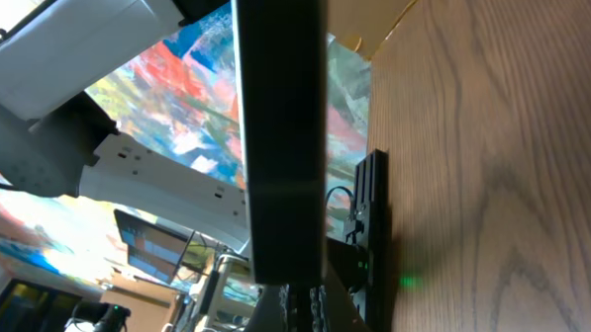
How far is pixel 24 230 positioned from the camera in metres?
2.705

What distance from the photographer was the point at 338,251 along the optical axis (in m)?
0.401

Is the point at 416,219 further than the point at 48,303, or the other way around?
the point at 48,303

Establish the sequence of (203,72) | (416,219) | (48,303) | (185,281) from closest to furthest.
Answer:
(416,219), (203,72), (185,281), (48,303)

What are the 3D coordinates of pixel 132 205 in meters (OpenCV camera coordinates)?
(-0.164, 0.039, 0.319)

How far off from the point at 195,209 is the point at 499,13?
0.438 meters

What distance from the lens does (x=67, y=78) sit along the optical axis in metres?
0.241

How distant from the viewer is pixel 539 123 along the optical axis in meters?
0.291

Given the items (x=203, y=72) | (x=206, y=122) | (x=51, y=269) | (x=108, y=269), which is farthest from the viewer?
(x=51, y=269)

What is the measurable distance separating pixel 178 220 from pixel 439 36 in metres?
0.486

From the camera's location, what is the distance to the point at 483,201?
0.314m

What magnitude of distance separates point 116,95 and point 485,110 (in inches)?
43.96

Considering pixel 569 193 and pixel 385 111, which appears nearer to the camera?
pixel 569 193

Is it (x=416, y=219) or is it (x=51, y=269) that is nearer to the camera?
(x=416, y=219)

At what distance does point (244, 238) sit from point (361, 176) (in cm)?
26.0

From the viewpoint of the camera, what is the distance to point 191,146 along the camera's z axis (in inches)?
48.46

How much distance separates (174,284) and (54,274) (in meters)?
2.226

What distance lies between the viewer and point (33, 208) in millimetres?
2275

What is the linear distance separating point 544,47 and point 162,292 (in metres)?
3.862

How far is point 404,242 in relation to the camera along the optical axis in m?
0.402

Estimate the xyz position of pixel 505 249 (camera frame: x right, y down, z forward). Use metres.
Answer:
(0.179, 0.071, 0.272)

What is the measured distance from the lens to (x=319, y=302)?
0.074 m

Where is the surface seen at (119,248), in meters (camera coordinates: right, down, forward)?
(-1.441, 0.677, 2.597)
